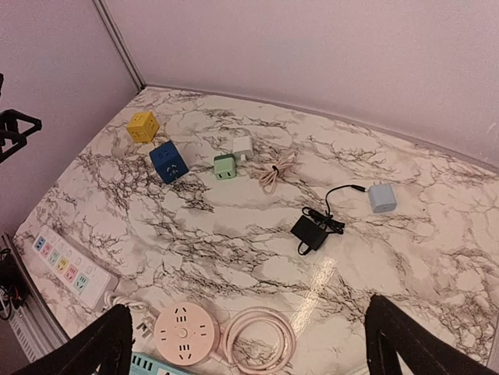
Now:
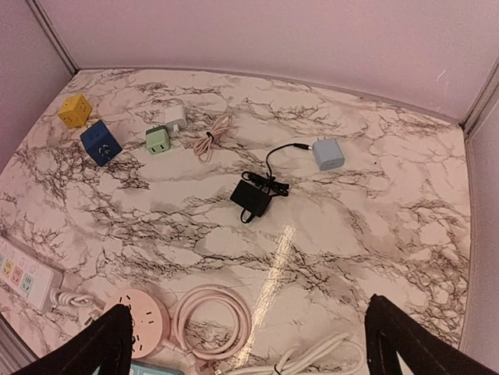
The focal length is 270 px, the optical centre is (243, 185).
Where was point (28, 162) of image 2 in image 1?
[91, 168]
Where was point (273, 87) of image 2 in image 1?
[335, 128]
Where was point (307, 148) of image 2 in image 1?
[363, 190]
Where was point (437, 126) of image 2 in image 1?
[484, 176]
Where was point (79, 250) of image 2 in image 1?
[138, 259]
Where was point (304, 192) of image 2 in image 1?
[357, 232]
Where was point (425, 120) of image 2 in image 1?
[472, 170]
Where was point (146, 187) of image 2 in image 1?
[211, 210]
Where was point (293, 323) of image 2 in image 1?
[333, 350]
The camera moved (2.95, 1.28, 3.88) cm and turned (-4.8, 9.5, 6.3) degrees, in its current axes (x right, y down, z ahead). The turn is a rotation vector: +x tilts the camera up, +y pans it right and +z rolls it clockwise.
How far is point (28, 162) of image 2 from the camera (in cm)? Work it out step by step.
In image 1: (91, 168)
Lens distortion: too large to triangulate
Estimated depth ≈ 56.1 cm
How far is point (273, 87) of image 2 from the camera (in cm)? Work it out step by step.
In image 1: (335, 128)
Lens distortion: too large to triangulate
Estimated depth ≈ 54.1 cm
